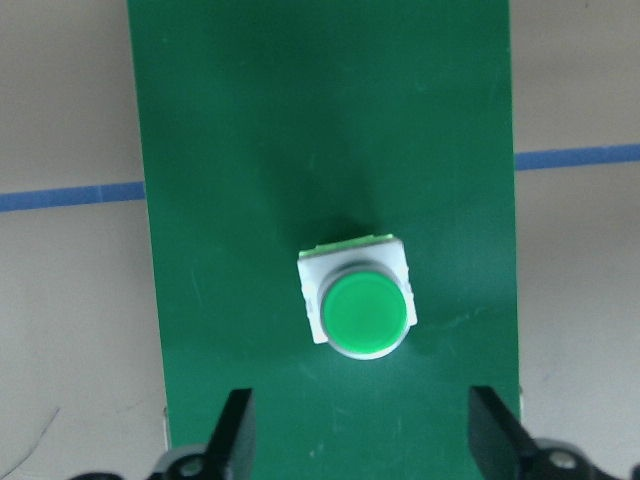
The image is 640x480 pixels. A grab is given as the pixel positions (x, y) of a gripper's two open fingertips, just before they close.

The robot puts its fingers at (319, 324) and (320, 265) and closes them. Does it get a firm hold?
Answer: No

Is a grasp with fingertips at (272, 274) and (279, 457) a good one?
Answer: No

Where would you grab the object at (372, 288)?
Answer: [[276, 299], [435, 280]]

